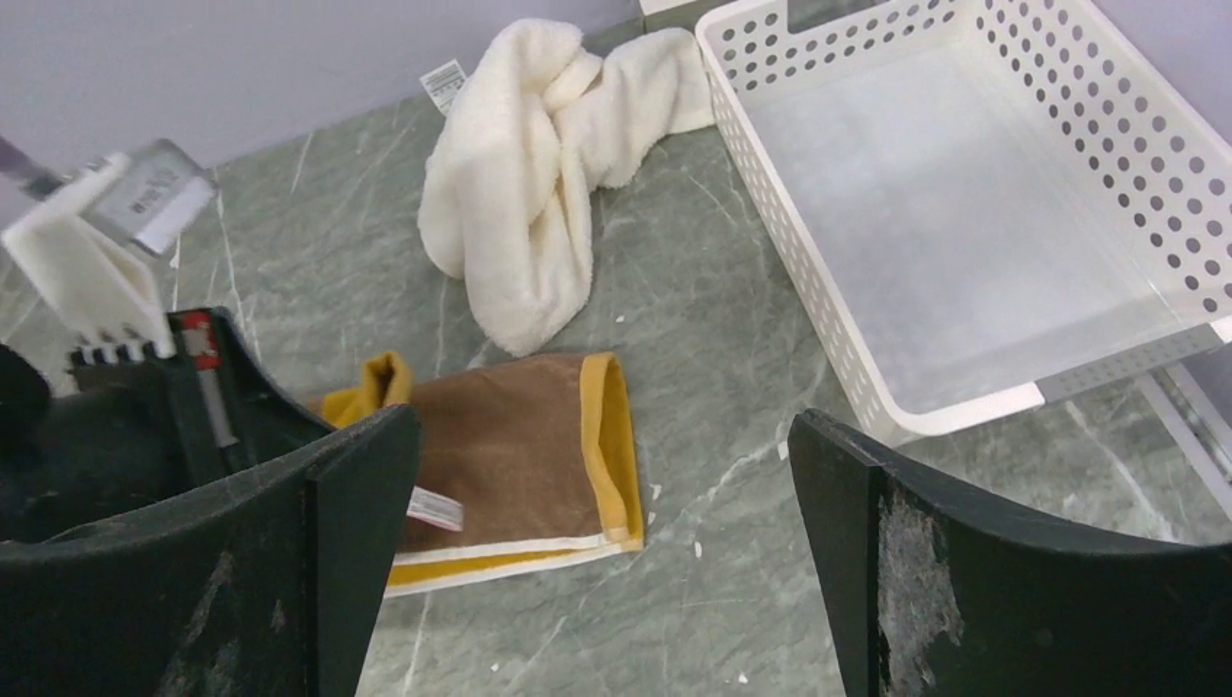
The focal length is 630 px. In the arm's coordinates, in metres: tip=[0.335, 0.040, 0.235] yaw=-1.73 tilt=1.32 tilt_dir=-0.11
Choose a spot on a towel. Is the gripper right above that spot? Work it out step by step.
Towel: pixel (528, 456)
Going straight down, the gripper lands at: (693, 551)
Gap right in the image ~ -0.095 m
Gap up in the image ~ 0.054 m
Image right, in the arm's axes = (cos(yaw), sin(yaw)) = (cos(-1.73), sin(-1.73)) = (-0.159, -0.987)
Image up, in the arm's axes = (-sin(yaw), cos(yaw)) = (0.987, -0.159)
Move = gap right * image right + gap up * image up = -0.095 * (-0.159, -0.987) + 0.054 * (0.987, -0.159) = (0.068, 0.085) m
Goal = tip + move = (0.335, 0.040) + (0.068, 0.085) = (0.403, 0.125) m
Length of the move = sqrt(0.068**2 + 0.085**2) = 0.109 m
Lined up (within 0.02 m)? 0.109 >= 0.02, so no
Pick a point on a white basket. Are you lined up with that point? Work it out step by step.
White basket: pixel (985, 170)
Going straight down, the gripper lands at: (693, 551)
Gap right in the image ~ 0.202 m
Gap up in the image ~ 0.234 m
Image right, in the arm's axes = (cos(yaw), sin(yaw)) = (cos(-1.73), sin(-1.73)) = (-0.159, -0.987)
Image up, in the arm's axes = (-sin(yaw), cos(yaw)) = (0.987, -0.159)
Move = gap right * image right + gap up * image up = 0.202 * (-0.159, -0.987) + 0.234 * (0.987, -0.159) = (0.199, -0.237) m
Goal = tip + move = (0.335, 0.040) + (0.199, -0.237) = (0.534, -0.197) m
Length of the move = sqrt(0.199**2 + (-0.237)**2) = 0.309 m
Lined up (within 0.02 m)? 0.309 >= 0.02, so no
